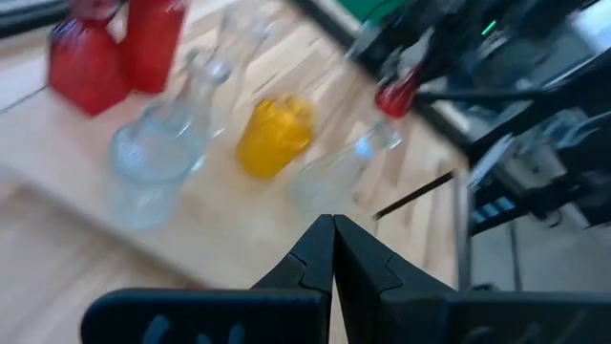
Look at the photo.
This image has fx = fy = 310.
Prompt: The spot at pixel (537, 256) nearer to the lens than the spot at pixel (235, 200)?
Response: Nope.

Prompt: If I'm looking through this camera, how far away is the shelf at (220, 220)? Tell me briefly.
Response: 326 mm.

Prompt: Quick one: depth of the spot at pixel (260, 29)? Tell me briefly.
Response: Around 276 mm.

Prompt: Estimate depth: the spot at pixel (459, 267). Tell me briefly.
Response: Estimated at 569 mm.

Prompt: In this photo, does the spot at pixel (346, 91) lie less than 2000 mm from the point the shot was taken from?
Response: Yep.

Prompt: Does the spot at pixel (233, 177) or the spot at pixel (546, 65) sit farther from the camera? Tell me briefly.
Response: The spot at pixel (546, 65), by depth.

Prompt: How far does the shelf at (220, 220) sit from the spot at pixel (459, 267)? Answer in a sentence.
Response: It's about 463 mm.

